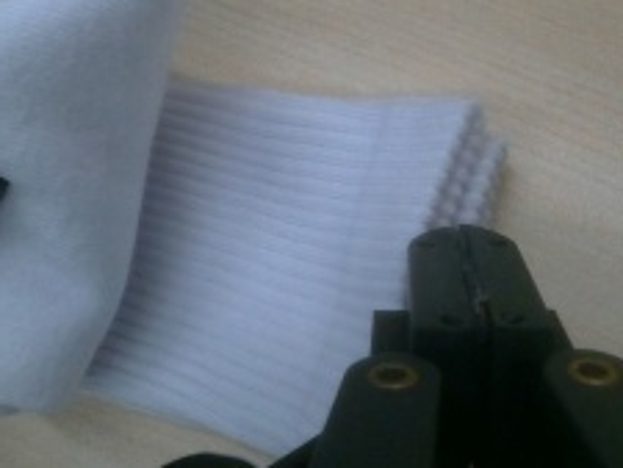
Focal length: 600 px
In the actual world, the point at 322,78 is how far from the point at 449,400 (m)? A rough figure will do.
0.09m
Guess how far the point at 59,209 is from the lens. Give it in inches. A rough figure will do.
5in
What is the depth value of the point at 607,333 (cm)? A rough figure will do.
11cm
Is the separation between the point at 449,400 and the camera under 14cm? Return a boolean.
True
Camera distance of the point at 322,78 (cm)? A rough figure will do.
14cm
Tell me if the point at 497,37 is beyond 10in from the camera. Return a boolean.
False
